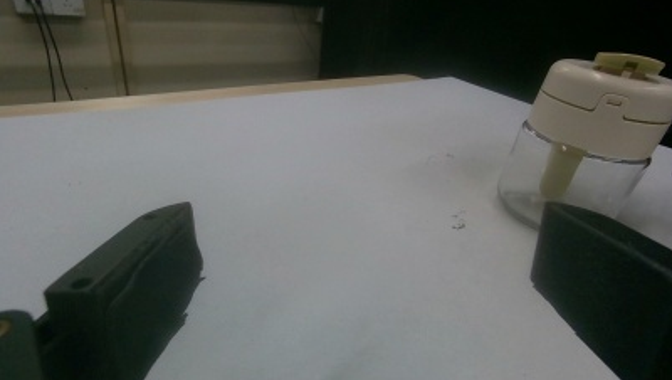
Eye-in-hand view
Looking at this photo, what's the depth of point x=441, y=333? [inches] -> 7.3 in
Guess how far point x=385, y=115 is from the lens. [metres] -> 0.458 m
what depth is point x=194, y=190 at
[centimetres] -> 26.1 cm
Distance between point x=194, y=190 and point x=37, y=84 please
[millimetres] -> 1326 mm
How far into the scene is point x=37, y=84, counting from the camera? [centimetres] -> 118.1 cm
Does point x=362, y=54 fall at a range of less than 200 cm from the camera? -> yep
